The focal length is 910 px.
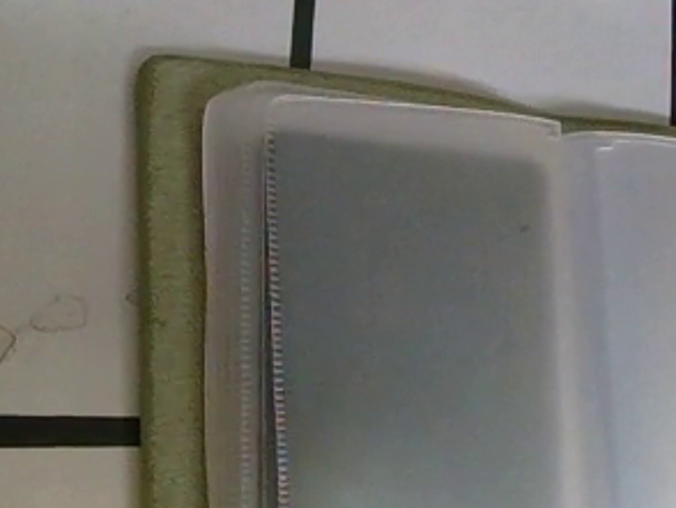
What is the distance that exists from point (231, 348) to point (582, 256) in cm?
7.0

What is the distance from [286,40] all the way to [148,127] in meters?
0.029

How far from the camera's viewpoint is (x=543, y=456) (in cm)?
15.1

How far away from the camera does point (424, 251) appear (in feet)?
0.457

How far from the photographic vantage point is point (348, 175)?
5.23 inches

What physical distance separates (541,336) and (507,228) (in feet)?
0.064

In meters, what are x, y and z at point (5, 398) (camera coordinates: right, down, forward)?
(-0.041, 0.018, 0.115)

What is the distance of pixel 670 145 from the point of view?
180 millimetres

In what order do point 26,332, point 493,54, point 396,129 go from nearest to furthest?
point 26,332 → point 396,129 → point 493,54

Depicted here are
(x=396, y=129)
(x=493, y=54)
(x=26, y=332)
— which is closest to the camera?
(x=26, y=332)

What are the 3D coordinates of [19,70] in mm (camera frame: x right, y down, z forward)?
(-41, -24, 117)

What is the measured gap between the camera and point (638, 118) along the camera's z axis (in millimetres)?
193

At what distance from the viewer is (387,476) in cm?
13.3

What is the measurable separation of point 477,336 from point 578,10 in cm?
7.9

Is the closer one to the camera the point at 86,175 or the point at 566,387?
the point at 86,175

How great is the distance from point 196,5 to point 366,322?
0.052 meters

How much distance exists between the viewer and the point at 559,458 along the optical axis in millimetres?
153

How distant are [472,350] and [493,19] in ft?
0.212

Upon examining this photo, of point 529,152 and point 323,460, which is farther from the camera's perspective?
point 529,152

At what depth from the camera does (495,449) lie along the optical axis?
0.145m

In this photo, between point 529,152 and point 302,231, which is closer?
point 302,231

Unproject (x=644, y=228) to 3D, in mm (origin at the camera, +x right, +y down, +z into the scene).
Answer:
(59, -5, 173)

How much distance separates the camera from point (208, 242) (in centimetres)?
12.6
